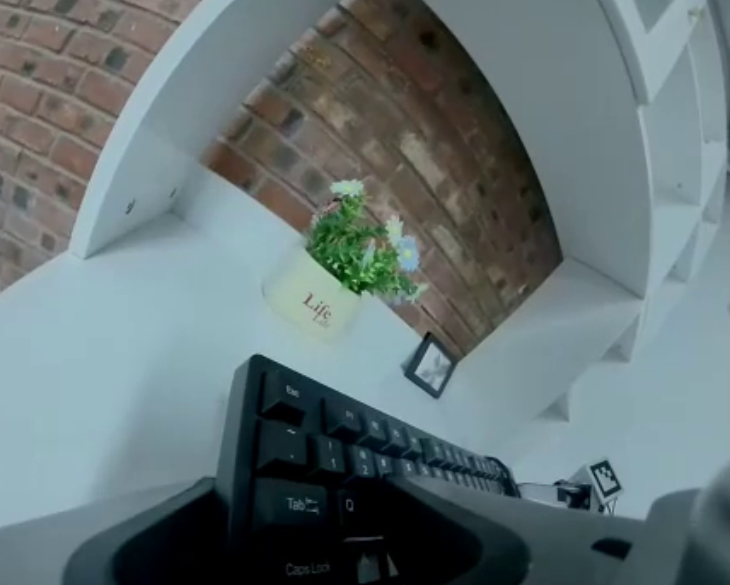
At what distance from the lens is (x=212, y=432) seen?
11.3 centimetres

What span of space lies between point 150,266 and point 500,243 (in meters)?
0.703

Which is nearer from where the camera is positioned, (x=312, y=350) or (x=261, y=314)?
(x=261, y=314)

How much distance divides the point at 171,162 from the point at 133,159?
0.296 ft

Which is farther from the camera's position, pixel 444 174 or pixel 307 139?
pixel 444 174

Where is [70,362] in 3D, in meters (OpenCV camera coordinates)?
(-0.142, 0.026, 0.072)

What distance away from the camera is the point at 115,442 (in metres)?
0.065

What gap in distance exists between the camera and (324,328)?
0.317 m

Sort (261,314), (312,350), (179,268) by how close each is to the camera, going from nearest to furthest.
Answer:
1. (179,268)
2. (261,314)
3. (312,350)

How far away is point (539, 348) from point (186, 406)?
2.181ft

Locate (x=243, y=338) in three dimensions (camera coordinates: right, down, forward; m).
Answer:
(-0.108, 0.039, 0.209)

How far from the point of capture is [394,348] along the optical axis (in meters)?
0.558

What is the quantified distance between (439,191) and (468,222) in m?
0.106

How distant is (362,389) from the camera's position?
0.327 m

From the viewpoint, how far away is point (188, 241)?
10.71 inches

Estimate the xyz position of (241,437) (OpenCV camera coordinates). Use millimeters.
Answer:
(-45, 53, 77)

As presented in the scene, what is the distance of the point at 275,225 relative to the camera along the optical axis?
37.4cm

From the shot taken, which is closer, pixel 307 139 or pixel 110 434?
pixel 110 434

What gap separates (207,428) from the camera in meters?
0.112

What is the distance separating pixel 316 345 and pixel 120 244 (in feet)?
0.797

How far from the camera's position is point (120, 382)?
0.290 feet

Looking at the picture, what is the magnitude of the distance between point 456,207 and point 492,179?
109 millimetres

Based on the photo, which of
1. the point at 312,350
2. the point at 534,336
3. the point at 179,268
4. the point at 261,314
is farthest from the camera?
the point at 534,336
